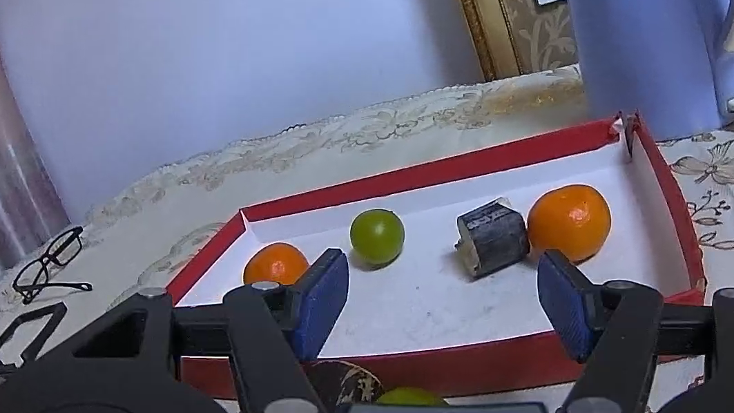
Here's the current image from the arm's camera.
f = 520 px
- the green tomato seen at (378, 229) width: 3.4 cm
- line length the green tomato seen at (378, 229) to the blue kettle seen at (662, 17): 24.1 cm
